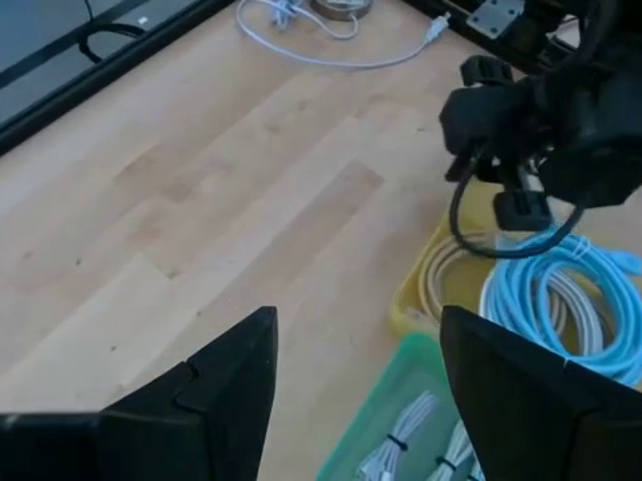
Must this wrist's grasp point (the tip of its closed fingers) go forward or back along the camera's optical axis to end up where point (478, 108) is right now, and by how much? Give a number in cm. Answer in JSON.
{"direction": "forward", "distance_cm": 25.5}

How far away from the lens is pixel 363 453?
0.387 meters

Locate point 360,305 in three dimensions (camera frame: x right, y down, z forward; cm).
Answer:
(4.0, 6.7, 44.7)

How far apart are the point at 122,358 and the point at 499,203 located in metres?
0.374

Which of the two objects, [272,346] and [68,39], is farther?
[68,39]

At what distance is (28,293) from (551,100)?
1.635 feet

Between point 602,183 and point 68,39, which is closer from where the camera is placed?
point 602,183

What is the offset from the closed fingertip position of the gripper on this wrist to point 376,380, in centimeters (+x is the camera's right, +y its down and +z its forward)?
(4.4, 11.5, 30.7)

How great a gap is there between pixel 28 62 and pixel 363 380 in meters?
1.824

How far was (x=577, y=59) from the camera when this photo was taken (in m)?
0.292

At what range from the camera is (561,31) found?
0.611m

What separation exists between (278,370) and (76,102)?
0.402 m

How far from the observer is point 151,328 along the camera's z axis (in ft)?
1.372

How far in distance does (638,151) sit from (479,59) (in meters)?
0.202

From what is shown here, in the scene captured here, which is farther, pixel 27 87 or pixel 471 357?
pixel 27 87

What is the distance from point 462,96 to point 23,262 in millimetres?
452

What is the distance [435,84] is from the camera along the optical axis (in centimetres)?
58.9

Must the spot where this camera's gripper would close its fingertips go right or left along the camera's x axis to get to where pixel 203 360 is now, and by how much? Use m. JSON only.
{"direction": "left", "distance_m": 0.030}

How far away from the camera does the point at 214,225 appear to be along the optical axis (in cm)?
47.1

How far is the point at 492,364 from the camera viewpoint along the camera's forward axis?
0.262 feet

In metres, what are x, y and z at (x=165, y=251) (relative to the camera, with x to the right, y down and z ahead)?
(-0.164, 0.012, 0.453)

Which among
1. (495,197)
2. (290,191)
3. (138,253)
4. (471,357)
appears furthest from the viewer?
(290,191)

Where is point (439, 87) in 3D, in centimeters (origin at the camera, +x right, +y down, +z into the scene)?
(16.0, -20.7, 58.8)

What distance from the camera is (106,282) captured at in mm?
433

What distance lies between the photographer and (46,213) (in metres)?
0.459

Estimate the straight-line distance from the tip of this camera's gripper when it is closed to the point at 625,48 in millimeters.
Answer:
287

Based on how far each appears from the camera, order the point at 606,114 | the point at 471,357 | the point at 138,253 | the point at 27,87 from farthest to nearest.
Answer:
the point at 27,87, the point at 138,253, the point at 606,114, the point at 471,357
